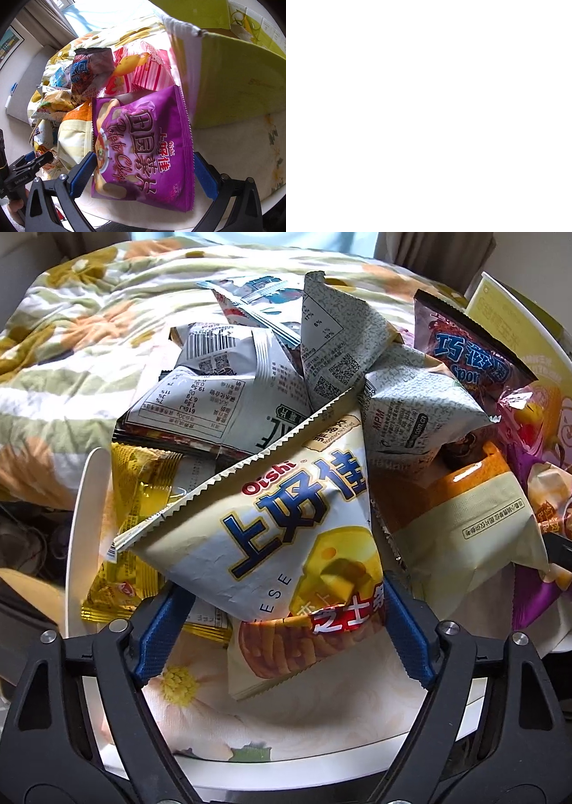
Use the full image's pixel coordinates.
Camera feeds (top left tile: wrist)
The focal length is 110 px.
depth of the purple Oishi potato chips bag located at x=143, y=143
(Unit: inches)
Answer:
3.2 inches.
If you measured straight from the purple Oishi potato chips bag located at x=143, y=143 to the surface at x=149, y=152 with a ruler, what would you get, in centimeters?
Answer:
0.8 centimeters.
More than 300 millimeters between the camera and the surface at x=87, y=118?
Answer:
No.
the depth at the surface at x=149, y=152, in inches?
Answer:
3.1 inches.
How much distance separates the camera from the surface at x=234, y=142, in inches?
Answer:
4.4 inches.
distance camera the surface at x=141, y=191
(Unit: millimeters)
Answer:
76 millimeters.
